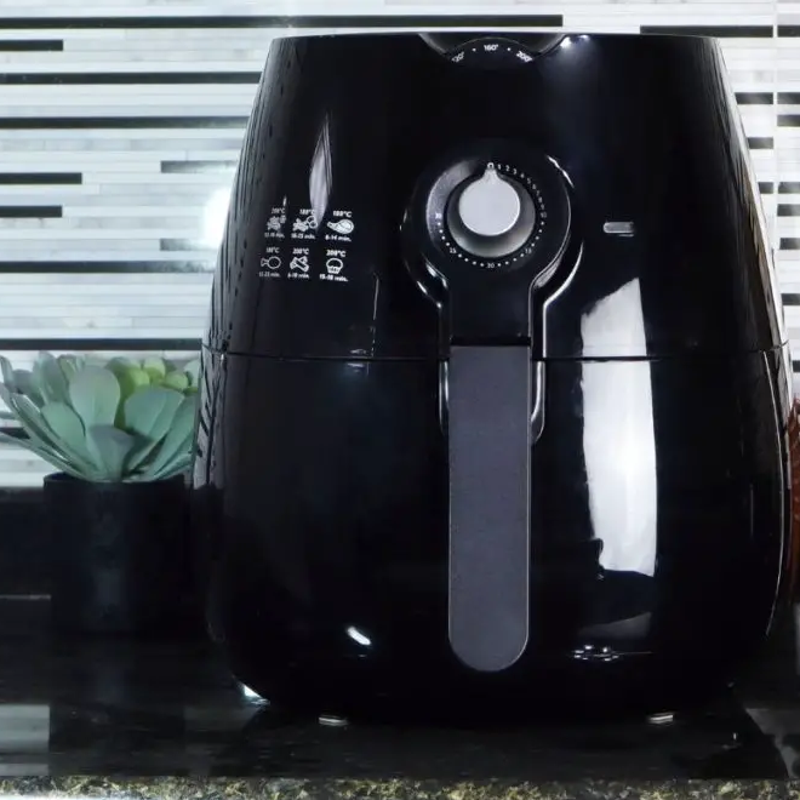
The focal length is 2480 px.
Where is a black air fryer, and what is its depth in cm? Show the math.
Location: (492, 380)
Opposite edges: (483, 713), (502, 38)
Size in the image = sqrt((502 - 483)^2 + (713 - 38)^2) = 675 px
Real size: about 30.6 cm
Depth = focal length * real size / size in the image = 2480 * 30.6 / 675 = 112.4 cm
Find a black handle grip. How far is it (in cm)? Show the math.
Location: (489, 502)
Opposite edges: (489, 670), (491, 346)
Size in the image = sqrt((491 - 489)^2 + (670 - 346)^2) = 324 px
Real size: about 14.4 cm
Depth = focal length * real size / size in the image = 2480 * 14.4 / 324 = 110.2 cm
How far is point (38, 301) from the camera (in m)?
1.50
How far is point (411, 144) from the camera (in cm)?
111.9
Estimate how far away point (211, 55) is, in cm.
148.7
